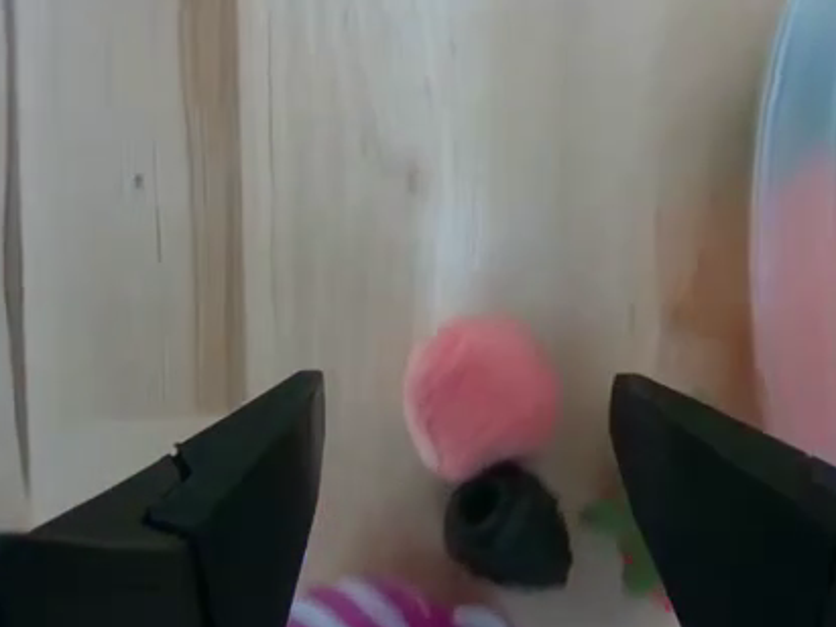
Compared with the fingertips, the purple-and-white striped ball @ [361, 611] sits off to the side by 2 centimetres to the left.
